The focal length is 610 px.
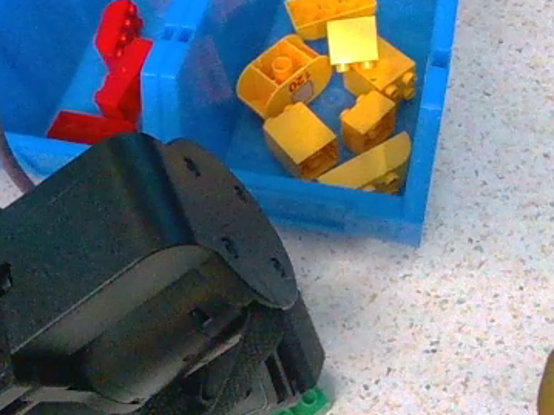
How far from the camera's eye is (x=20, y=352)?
0.138 meters

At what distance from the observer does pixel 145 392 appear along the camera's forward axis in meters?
0.163

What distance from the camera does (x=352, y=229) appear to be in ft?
1.169

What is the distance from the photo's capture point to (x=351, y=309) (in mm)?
372

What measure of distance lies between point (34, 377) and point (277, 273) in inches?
2.69

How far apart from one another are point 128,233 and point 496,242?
0.971ft

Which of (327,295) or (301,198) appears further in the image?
(327,295)

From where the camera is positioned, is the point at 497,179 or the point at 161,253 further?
the point at 497,179

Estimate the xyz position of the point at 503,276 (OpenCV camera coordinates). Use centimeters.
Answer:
(13.2, 4.0, 36.8)

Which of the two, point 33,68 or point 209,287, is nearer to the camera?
point 209,287

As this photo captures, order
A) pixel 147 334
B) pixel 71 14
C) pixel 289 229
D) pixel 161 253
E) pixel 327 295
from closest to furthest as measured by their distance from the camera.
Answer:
pixel 161 253, pixel 147 334, pixel 327 295, pixel 289 229, pixel 71 14

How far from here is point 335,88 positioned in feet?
1.443

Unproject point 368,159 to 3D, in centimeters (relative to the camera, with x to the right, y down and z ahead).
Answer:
(5.5, -3.0, 37.6)

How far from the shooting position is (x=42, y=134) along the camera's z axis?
456mm

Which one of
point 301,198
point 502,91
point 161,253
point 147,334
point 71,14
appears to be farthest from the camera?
point 71,14

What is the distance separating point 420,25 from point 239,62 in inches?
5.59

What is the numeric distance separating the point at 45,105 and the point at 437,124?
0.304 meters

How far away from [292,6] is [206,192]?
32.9 centimetres

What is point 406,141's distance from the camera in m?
0.379

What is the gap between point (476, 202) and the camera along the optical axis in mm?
392

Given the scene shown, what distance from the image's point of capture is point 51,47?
1.476 ft

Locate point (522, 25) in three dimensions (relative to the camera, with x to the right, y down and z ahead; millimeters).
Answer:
(182, -136, 452)
